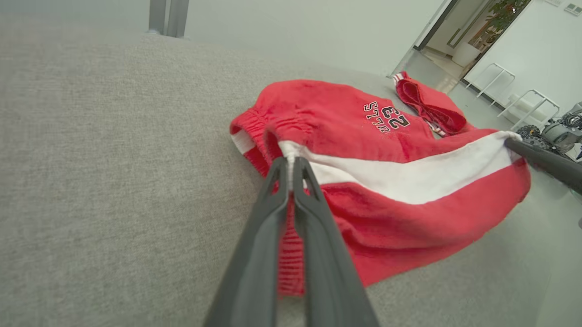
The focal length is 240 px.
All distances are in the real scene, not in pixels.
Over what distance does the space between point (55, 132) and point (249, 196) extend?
0.423ft

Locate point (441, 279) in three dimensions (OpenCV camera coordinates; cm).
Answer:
(12.4, 9.6, 20.5)

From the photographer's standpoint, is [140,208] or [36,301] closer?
[36,301]

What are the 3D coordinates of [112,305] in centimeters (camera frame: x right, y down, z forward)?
(-7.9, 6.3, 10.4)

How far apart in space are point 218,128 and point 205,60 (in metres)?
0.129

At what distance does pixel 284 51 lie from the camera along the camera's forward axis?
29.55 inches

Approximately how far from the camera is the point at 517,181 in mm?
249

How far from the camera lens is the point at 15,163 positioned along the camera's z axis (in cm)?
12.0

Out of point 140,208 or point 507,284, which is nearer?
point 140,208

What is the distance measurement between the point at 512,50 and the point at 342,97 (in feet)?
13.411

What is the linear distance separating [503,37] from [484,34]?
2.676 feet

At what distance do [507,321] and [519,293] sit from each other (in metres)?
0.053

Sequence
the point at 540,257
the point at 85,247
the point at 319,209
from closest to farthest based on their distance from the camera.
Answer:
the point at 319,209 < the point at 85,247 < the point at 540,257

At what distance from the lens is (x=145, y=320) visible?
0.107 meters

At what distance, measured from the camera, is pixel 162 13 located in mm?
524

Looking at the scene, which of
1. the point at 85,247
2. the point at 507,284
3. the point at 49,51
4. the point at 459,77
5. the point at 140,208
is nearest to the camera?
the point at 85,247

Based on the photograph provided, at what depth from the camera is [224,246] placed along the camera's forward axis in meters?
0.141

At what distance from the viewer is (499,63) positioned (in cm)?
311.5

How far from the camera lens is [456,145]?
0.242 m

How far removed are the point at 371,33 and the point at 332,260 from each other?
99.4 centimetres

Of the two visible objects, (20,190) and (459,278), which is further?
(459,278)

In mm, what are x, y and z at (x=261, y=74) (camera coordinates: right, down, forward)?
(-38, -115, 306)

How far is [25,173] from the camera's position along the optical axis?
0.120 meters
